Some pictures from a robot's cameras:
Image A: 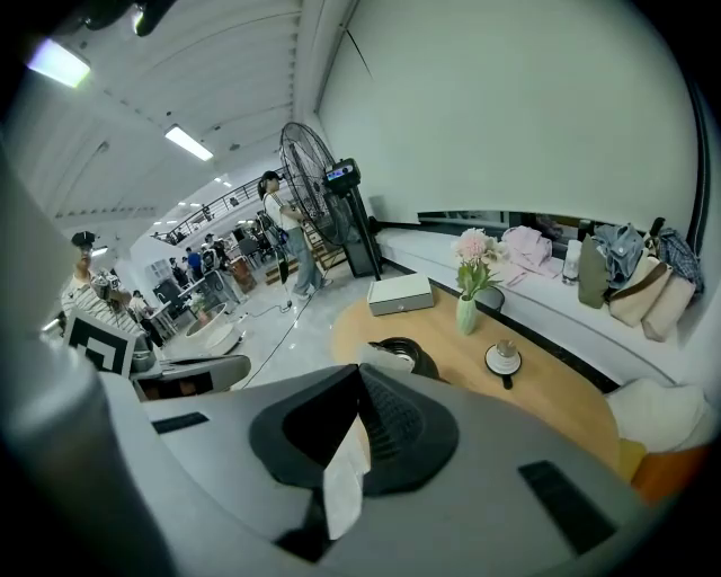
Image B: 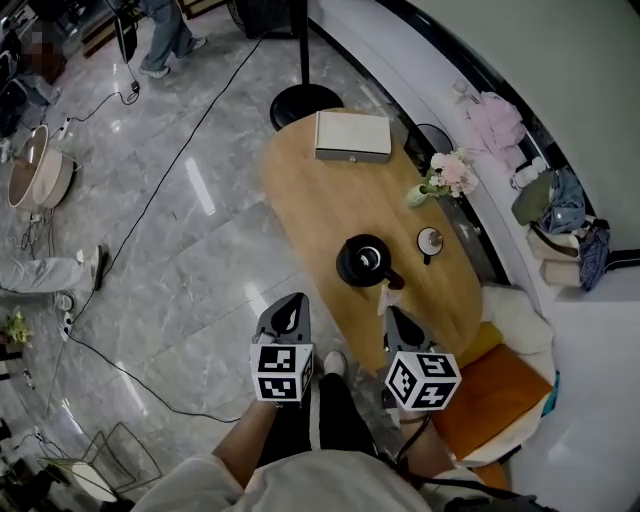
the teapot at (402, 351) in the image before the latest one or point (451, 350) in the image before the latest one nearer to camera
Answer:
the teapot at (402, 351) in the image before the latest one
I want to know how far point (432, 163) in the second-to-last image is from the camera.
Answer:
about 99 centimetres
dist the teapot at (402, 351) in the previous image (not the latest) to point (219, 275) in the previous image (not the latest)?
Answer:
about 357 centimetres
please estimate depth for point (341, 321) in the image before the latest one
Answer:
about 73 centimetres
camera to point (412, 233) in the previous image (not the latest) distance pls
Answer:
about 170 centimetres
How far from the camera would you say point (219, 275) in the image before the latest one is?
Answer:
about 259 centimetres
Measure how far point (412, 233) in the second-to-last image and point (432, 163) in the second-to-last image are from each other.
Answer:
about 77 centimetres
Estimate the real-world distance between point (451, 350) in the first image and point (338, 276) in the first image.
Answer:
about 208 centimetres
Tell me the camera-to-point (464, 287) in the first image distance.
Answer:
about 39 centimetres
